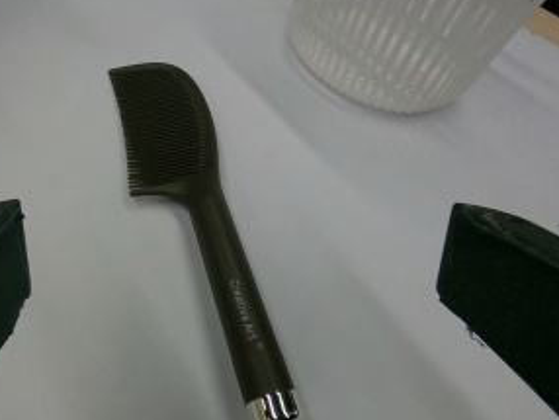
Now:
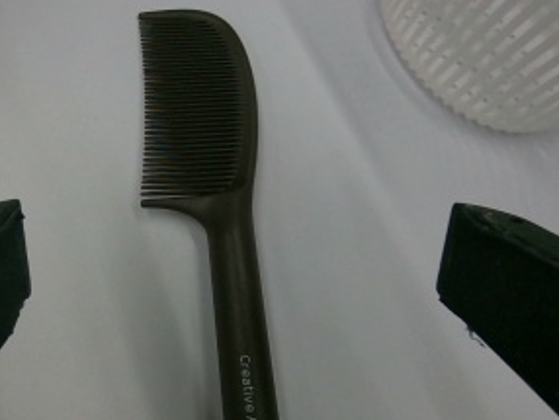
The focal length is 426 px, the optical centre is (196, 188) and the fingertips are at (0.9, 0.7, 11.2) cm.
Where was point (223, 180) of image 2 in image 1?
[194, 168]
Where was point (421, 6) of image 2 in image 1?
[324, 43]
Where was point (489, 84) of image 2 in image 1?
[388, 86]
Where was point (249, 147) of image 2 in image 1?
[210, 143]
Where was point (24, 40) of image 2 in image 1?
[16, 95]
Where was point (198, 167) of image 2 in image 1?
[171, 161]
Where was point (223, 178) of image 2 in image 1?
[193, 167]
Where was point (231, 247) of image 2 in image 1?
[208, 208]
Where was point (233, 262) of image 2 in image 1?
[212, 220]
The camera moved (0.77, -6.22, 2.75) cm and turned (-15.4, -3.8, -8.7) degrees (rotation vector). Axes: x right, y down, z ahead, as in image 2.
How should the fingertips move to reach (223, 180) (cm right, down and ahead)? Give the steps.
In image 1: (194, 168)
Lens distortion: small
Without the rotation = (194, 168) rotated by (15.4, 3.8, 8.7) degrees = (235, 51)
Parallax in y = 51 - 180 = -129 px
Pixels from centre = 51 - 188 = -137 px
Depth = (focal length * move down - pixels from centre * move ahead) / parallax = (426 * (-6.22) - (-137) * 2.75) / (-129) = (-2649.72 - (-376.75)) / (-129) = -2272.97 / (-129) = 17.6 cm
Right of the camera = (x - centre x) * depth / focal length = (223 - 196) * 17.6 / 426 = 1.1 cm
Down from the camera = (y - centre y) * depth / focal length = (180 - 188) * 17.6 / 426 = -0.3 cm
From the fingertips = (right, down, depth) - fingertips = (1.1, -0.3, 17.6) - (0.9, 0.7, 11.2) = (0.2, -1.0, 6.4) cm
Between the fingers? no
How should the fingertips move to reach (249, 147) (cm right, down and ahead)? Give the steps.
In image 1: (210, 143)
Lens distortion: small
Without the rotation = (210, 143) rotated by (15.4, 3.8, 8.7) degrees = (257, 26)
Parallax in y = 26 - 147 = -121 px
Pixels from centre = 26 - 188 = -162 px
Depth = (focal length * move down - pixels from centre * move ahead) / parallax = (426 * (-6.22) - (-162) * 2.75) / (-121) = (-2649.72 - (-445.5)) / (-121) = -2204.22 / (-121) = 18.2 cm
Right of the camera = (x - centre x) * depth / focal length = (249 - 196) * 18.2 / 426 = 2.3 cm
Down from the camera = (y - centre y) * depth / focal length = (147 - 188) * 18.2 / 426 = -1.8 cm
From the fingertips = (right, down, depth) - fingertips = (2.3, -1.8, 18.2) - (0.9, 0.7, 11.2) = (1.4, -2.5, 7.0) cm
Between the fingers? no
